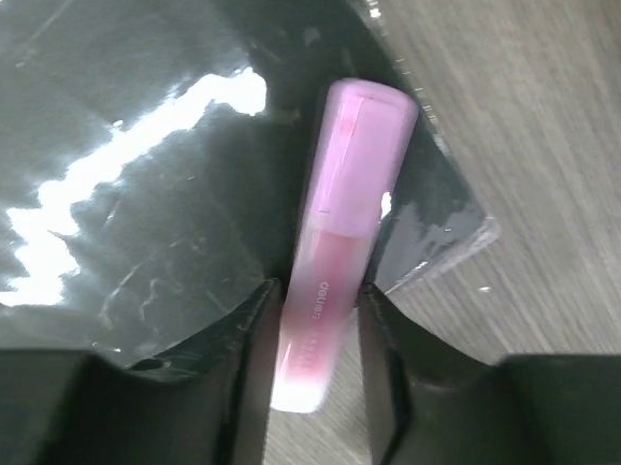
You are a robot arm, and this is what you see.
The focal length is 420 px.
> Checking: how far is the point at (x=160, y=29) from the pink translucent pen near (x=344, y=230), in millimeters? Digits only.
78
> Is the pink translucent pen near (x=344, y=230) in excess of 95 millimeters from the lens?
yes
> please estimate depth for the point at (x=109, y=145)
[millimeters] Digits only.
129
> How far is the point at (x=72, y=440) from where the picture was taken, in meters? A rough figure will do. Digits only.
0.04
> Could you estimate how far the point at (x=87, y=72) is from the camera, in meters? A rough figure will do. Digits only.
0.12
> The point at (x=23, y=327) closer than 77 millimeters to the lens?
no
